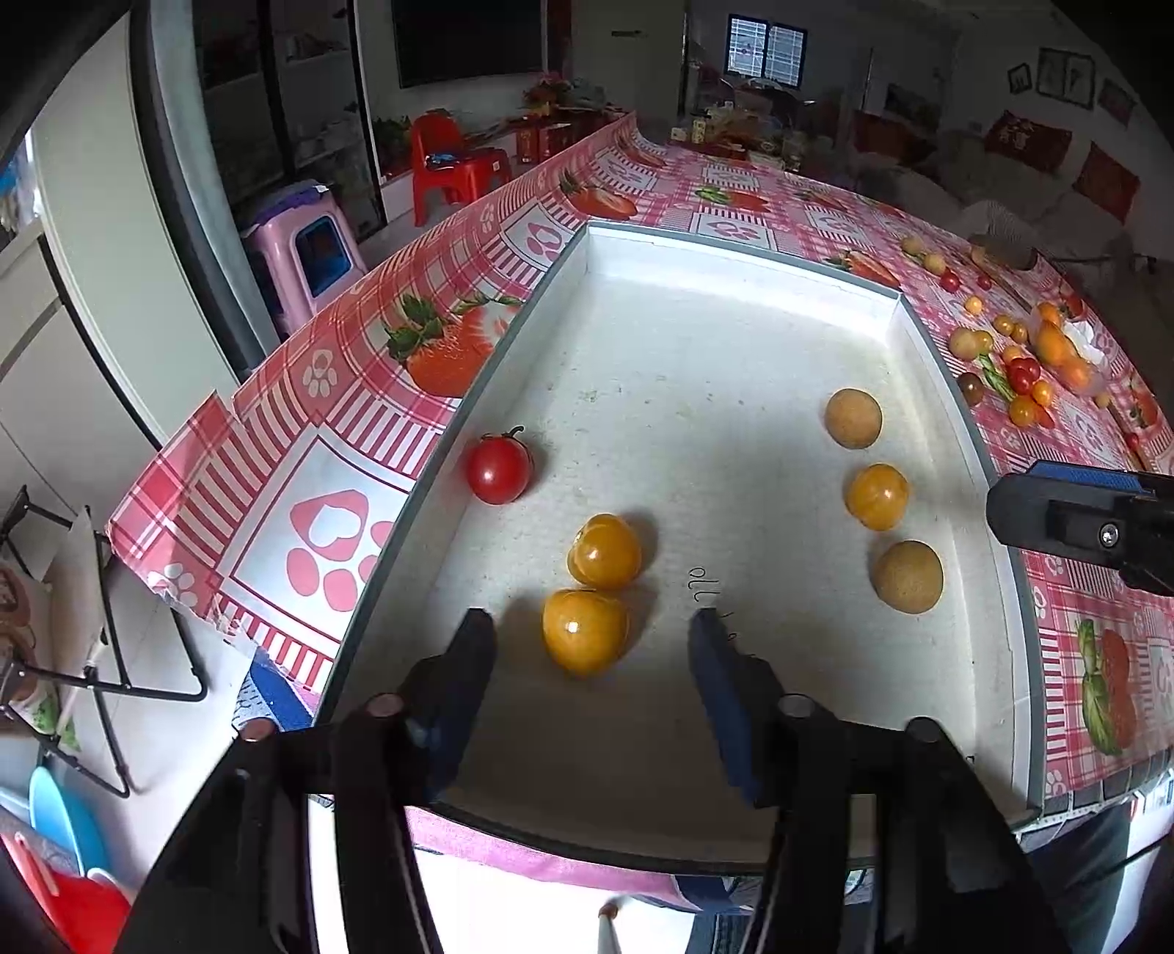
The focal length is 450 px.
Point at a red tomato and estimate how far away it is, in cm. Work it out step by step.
Pixel: (499, 468)
Opposite edges: (491, 435), (508, 502)
Size in pixels = sqrt((508 - 491)^2 + (502 - 435)^2) = 69 px
Physical size: about 2.3 cm
Distance = focal length * physical size / size in pixels = 450 * 2.3 / 69 = 15.0 cm
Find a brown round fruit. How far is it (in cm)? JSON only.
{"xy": [907, 574], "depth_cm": 12.2}
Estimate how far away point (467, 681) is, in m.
0.086
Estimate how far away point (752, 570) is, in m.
0.143
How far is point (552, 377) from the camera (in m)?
0.199
